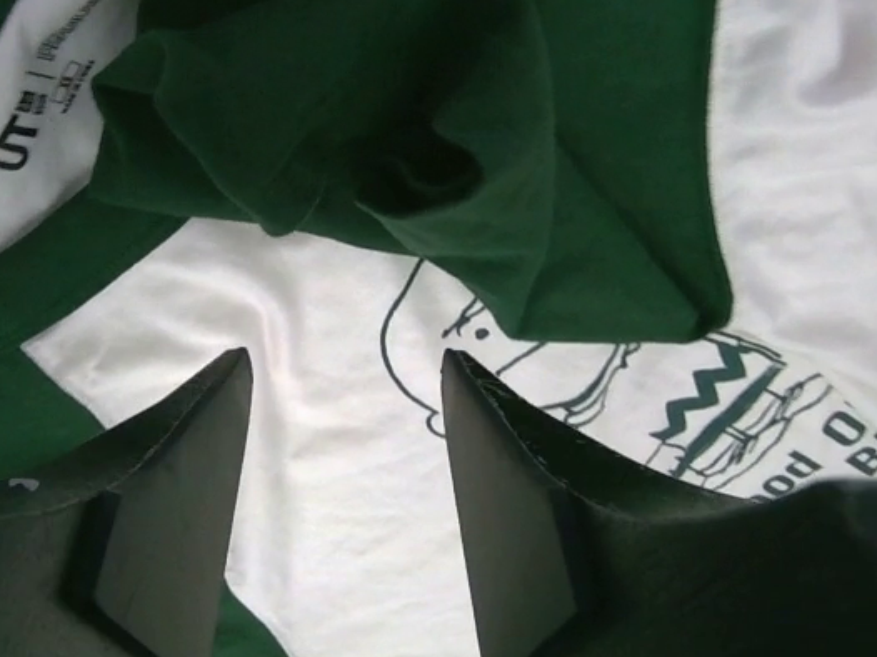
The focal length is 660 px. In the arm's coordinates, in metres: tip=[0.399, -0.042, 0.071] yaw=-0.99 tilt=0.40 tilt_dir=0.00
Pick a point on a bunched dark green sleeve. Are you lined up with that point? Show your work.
Bunched dark green sleeve: pixel (397, 127)
Spot straight below the gripper: (303, 247)
Offset right in the picture ≈ 0.024 m
Offset up in the picture ≈ 0.040 m
Picture right, in the arm's axes = (cos(yaw), sin(yaw)) = (cos(-0.99), sin(-0.99)) = (0.549, -0.836)
Picture up, in the arm's axes = (-sin(yaw), cos(yaw)) = (0.836, 0.549)
Move = offset right · picture right + offset up · picture up = 0.024 · (0.549, -0.836) + 0.040 · (0.836, 0.549) = (0.047, 0.002) m
Goal = tip + move = (0.399, -0.042) + (0.047, 0.002) = (0.446, -0.040) m
Distance to move = √(0.047² + 0.002²) = 0.047 m
Lined up (within 0.02 m)? 0.047 ≥ 0.02, so no
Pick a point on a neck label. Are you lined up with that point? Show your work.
Neck label: pixel (12, 150)
Spot straight below the gripper: (303, 247)
Offset right in the picture ≈ -0.069 m
Offset up in the picture ≈ 0.041 m
Picture right, in the arm's axes = (cos(yaw), sin(yaw)) = (cos(-0.99), sin(-0.99)) = (0.549, -0.836)
Picture up, in the arm's axes = (-sin(yaw), cos(yaw)) = (0.836, 0.549)
Move = offset right · picture right + offset up · picture up = -0.069 · (0.549, -0.836) + 0.041 · (0.836, 0.549) = (-0.004, 0.080) m
Goal = tip + move = (0.399, -0.042) + (-0.004, 0.080) = (0.395, 0.038) m
Distance to move = √((-0.004)² + 0.080²) = 0.080 m
Lined up (within 0.02 m)? 0.080 ≥ 0.02, so no
